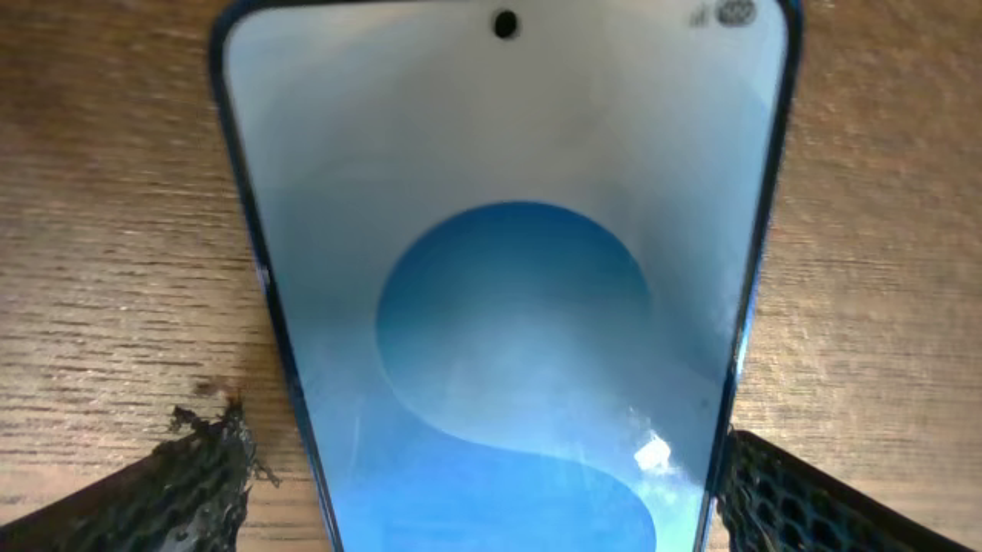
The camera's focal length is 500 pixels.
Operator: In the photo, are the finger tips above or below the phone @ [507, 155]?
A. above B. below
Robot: B.
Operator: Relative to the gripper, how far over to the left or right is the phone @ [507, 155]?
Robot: 3 millimetres to the right
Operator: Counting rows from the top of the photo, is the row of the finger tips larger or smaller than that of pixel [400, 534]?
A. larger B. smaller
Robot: B.
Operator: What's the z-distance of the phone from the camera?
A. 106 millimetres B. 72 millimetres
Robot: B.
